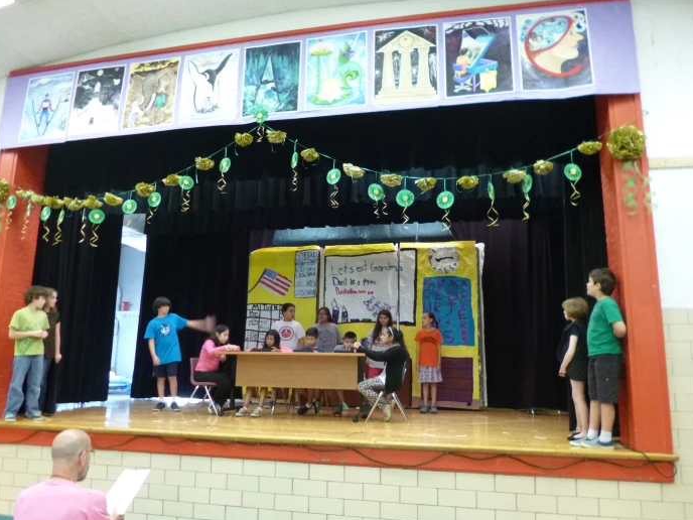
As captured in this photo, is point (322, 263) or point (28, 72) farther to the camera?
point (322, 263)

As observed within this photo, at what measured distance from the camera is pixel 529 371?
7.52m

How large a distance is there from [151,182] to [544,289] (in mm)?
5570

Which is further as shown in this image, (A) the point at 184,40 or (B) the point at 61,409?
(B) the point at 61,409

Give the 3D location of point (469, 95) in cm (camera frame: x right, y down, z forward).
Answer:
(105, -140, 444)

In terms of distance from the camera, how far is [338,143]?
5580 mm

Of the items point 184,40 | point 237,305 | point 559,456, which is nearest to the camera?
point 559,456

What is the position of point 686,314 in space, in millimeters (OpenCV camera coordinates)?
(2529, 408, 3882)

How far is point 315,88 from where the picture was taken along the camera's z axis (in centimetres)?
478

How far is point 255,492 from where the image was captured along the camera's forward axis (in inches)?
163

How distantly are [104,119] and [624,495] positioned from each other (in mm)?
5587

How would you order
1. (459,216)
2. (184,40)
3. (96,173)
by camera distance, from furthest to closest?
(459,216)
(96,173)
(184,40)

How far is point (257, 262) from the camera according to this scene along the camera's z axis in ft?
28.3

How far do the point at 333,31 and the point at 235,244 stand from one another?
514cm

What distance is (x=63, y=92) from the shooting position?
5475 mm

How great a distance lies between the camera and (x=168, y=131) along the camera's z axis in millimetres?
5556

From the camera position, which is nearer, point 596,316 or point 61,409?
point 596,316

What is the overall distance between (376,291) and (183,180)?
3.65 meters

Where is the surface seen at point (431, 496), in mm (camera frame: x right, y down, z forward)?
(630, 1748, 3854)

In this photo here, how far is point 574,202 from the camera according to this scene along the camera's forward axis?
16.6 ft

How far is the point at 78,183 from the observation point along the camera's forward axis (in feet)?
20.4

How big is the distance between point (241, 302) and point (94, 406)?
9.27ft

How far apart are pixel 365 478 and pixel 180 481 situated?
1567mm
